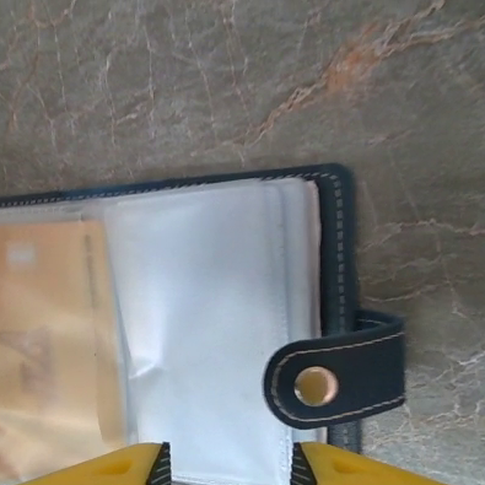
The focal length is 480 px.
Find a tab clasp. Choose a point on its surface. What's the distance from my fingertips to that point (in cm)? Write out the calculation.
Where the fingertips would meet: at (231, 463), depth ≈ 9.3 cm
Tab clasp: at (335, 380), depth ≈ 11.6 cm
Forward = object depth - fingertip depth = 11.6 - 9.3 = 2.3 cm
Right of the fingertips ≈ 2.5 cm
Down from the fingertips ≈ -1.2 cm
Distance = √(forward² + right² + down²) = √(2.3² + 2.5² + (-1.2)²) = 3.6 cm
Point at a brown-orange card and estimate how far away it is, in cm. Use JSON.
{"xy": [30, 349], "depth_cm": 16.0}
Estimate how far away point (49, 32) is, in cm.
16.7
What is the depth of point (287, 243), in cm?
13.4
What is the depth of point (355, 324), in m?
0.137
